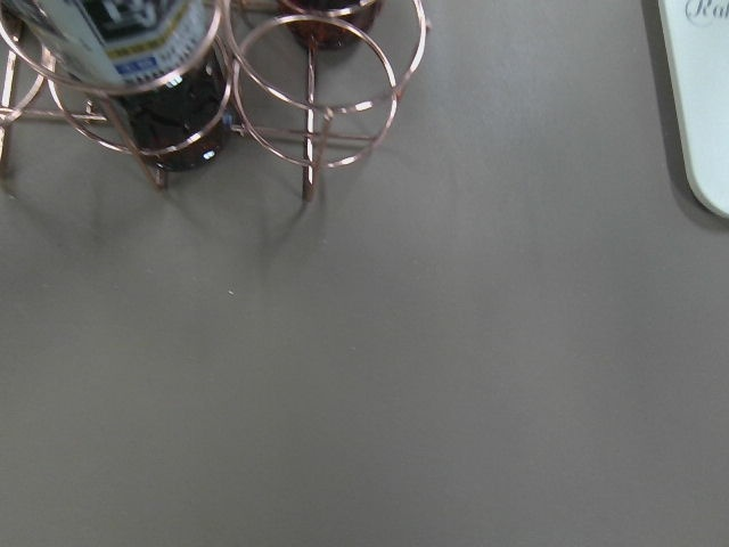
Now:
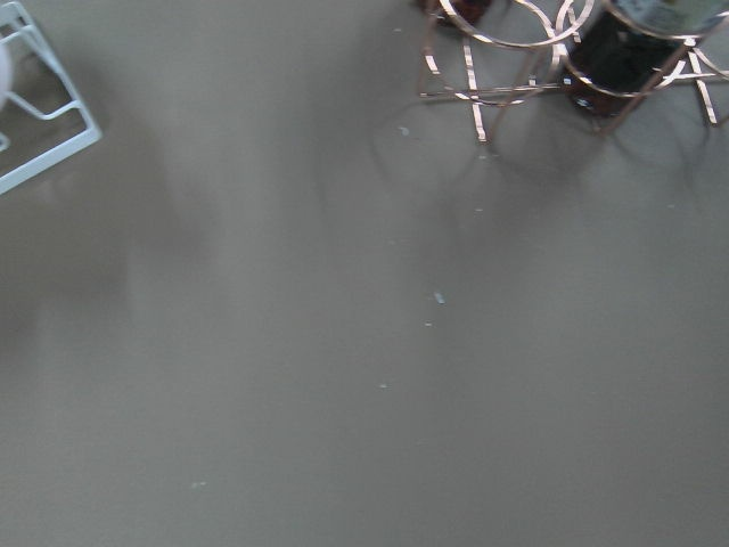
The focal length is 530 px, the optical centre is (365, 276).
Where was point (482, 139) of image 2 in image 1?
[1, 174]
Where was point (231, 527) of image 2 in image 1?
out of view
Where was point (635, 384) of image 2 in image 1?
[118, 518]
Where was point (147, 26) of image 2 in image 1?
out of view
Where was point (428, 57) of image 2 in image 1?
out of view
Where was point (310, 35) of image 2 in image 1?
out of view
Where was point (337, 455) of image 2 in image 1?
out of view
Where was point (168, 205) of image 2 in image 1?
out of view
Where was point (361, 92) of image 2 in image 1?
out of view
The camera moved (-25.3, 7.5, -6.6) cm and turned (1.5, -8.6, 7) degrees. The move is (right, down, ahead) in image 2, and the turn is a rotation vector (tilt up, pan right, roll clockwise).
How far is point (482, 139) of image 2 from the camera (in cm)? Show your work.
Match in image 1: (1, 174)
Lens distortion: small
With the camera's turn undone = (1, 174) rotated by (-1.5, 8.6, -7) degrees = (101, 233)
Parallax in x = 101 - 482 = -381 px
Pixels from centre = 101 - 365 = -264 px
Depth = (focal length * move right - pixels from centre * move ahead) / parallax = (530 * (-25.3) - (-264) * (-6.6)) / (-381) = (-13409 - 1742.4) / (-381) = -15151.4 / (-381) = 39.8 cm
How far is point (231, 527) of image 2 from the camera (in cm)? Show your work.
Match in image 1: out of view, so can't triangulate
Estimated depth ~ 33.6 cm
